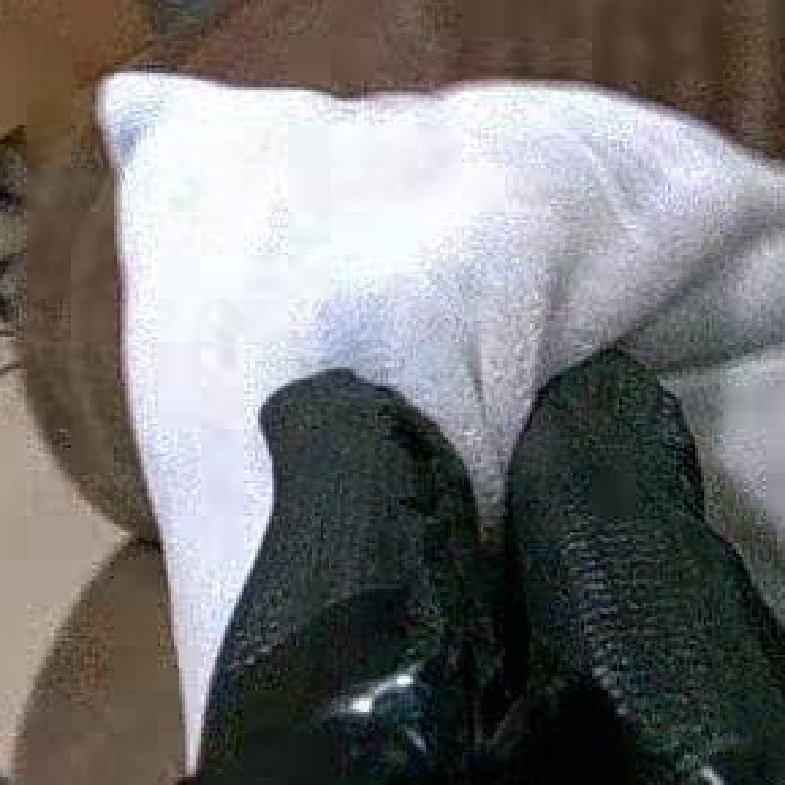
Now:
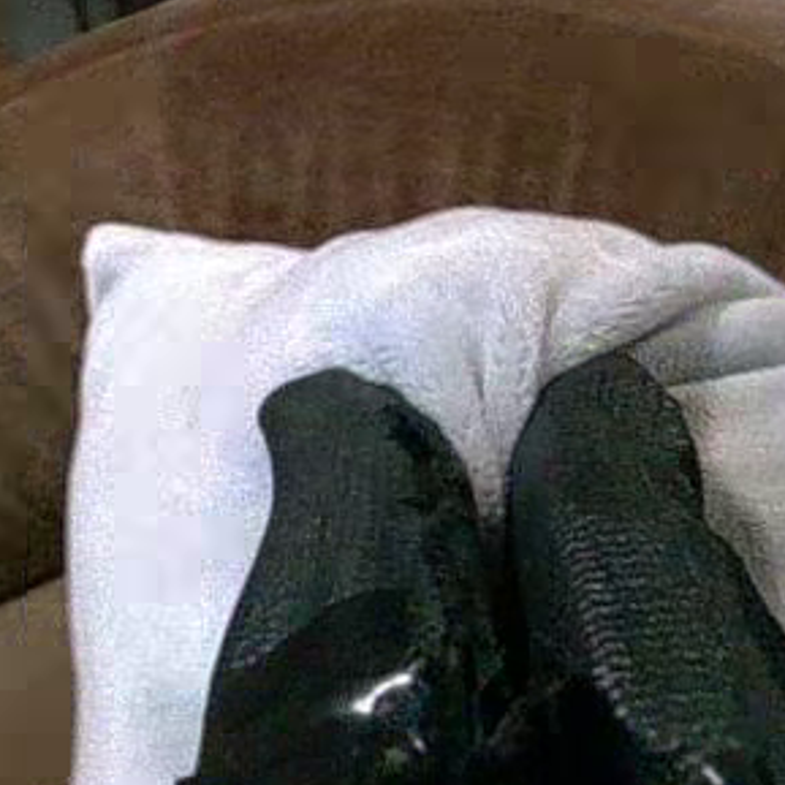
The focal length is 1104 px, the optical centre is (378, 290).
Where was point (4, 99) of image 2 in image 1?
out of view
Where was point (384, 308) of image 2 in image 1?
moved
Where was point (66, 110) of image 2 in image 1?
out of view
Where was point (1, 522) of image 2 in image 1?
hidden
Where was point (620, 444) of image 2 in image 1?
on the gripper
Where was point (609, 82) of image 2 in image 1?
out of view
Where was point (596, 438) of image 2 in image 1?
on the gripper
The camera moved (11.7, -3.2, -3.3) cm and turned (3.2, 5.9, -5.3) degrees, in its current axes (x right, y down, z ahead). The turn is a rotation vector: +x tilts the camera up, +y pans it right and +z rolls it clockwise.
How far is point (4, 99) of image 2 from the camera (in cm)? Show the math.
Match in image 1: out of view, so can't triangulate
Depth by eye ≈ 75.6 cm
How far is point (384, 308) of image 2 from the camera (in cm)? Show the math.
Match in image 1: it moved, so can't triangulate
Depth by eye ≈ 9.5 cm
